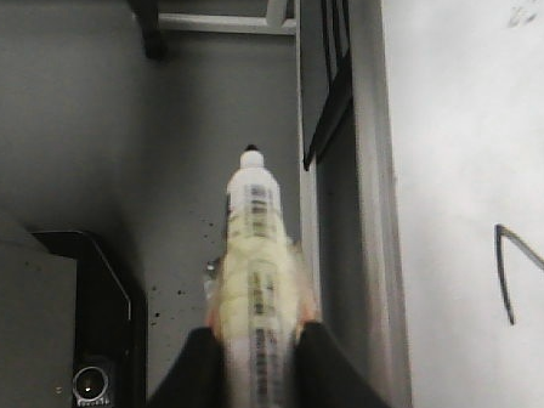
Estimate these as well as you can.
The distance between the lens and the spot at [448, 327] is 0.259 m.
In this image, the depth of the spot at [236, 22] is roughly 1.244 m.
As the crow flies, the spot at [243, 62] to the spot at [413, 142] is 1.016 m.
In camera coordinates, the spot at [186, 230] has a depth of 1.149 m.
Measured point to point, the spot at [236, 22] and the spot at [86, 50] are 0.323 m apart.
